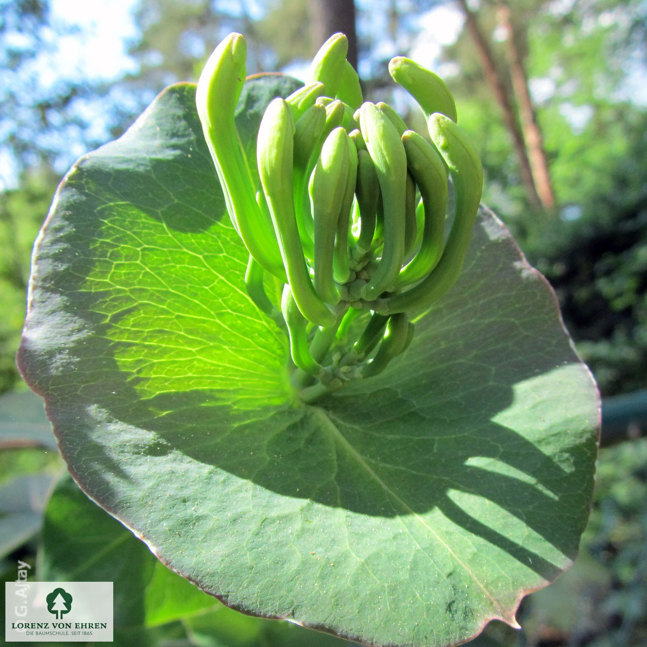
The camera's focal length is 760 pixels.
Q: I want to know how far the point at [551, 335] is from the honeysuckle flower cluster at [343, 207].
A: Approx. 4.2 cm.
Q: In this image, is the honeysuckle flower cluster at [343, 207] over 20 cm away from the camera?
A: No.
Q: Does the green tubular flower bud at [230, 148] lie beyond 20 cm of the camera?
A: No.
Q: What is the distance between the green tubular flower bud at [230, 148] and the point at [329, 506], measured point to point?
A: Approx. 4.6 cm.
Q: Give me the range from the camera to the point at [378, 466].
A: Approx. 10.2 cm.
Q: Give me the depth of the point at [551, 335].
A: Approx. 11.1 cm.
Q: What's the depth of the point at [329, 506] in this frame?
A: Approx. 9.5 cm.
